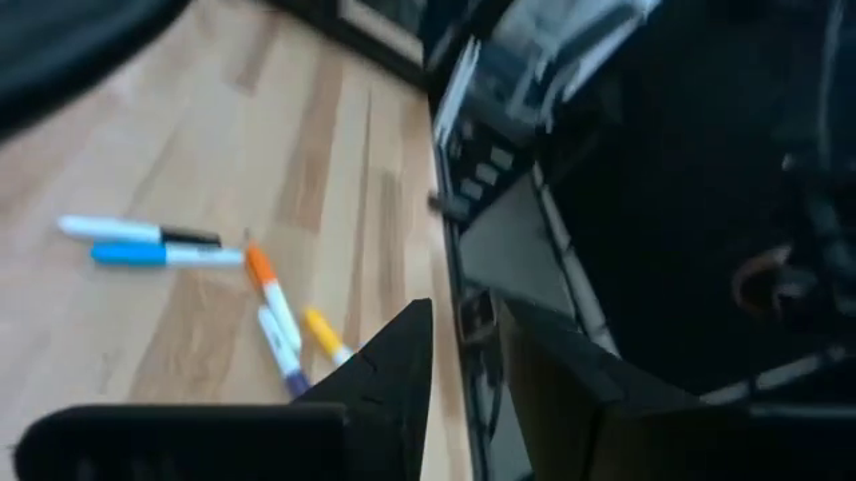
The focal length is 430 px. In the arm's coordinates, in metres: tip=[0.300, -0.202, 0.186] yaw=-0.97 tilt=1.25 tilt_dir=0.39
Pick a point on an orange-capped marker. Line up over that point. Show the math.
Orange-capped marker: at (262, 275)
Where the gripper would land: below the image
Offset right in the image ≈ -0.038 m
Offset up in the image ≈ 0.147 m
Image right, in the arm's axes = (cos(yaw), sin(yaw)) = (cos(-0.97), sin(-0.97)) = (0.565, -0.825)
Image up, in the arm's axes = (-sin(yaw), cos(yaw)) = (0.825, 0.565)
Move = offset right * image right + offset up * image up = -0.038 * (0.565, -0.825) + 0.147 * (0.825, 0.565) = (0.100, 0.114) m
New position = tip + move = (0.300, -0.202) + (0.100, 0.114) = (0.400, -0.088) m
Distance to move = sqrt(0.100^2 + 0.114^2) = 0.152 m
Lined up to begin with (within 0.02 m)? 0.152 >= 0.02, so no
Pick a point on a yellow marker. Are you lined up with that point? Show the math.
Yellow marker: at (337, 349)
Where the gripper would land: below the image
Offset right in the image ≈ 0.029 m
Offset up in the image ≈ 0.111 m
Image right, in the arm's axes = (cos(yaw), sin(yaw)) = (cos(-0.97), sin(-0.97)) = (0.565, -0.825)
Image up, in the arm's axes = (-sin(yaw), cos(yaw)) = (0.825, 0.565)
Move = offset right * image right + offset up * image up = 0.029 * (0.565, -0.825) + 0.111 * (0.825, 0.565) = (0.108, 0.039) m
New position = tip + move = (0.300, -0.202) + (0.108, 0.039) = (0.408, -0.163) m
Distance to move = sqrt(0.108^2 + 0.039^2) = 0.115 m
Lined up (within 0.02 m)? 0.115 >= 0.02, so no
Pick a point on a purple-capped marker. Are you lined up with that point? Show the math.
Purple-capped marker: at (296, 380)
Where the gripper would land: below the image
Offset right in the image ≈ 0.006 m
Offset up in the image ≈ 0.080 m
Image right, in the arm's axes = (cos(yaw), sin(yaw)) = (cos(-0.97), sin(-0.97)) = (0.565, -0.825)
Image up, in the arm's axes = (-sin(yaw), cos(yaw)) = (0.825, 0.565)
Move = offset right * image right + offset up * image up = 0.006 * (0.565, -0.825) + 0.080 * (0.825, 0.565) = (0.069, 0.040) m
New position = tip + move = (0.300, -0.202) + (0.069, 0.040) = (0.369, -0.162) m
Distance to move = sqrt(0.069^2 + 0.040^2) = 0.080 m
Lined up (within 0.02 m)? 0.080 >= 0.02, so no
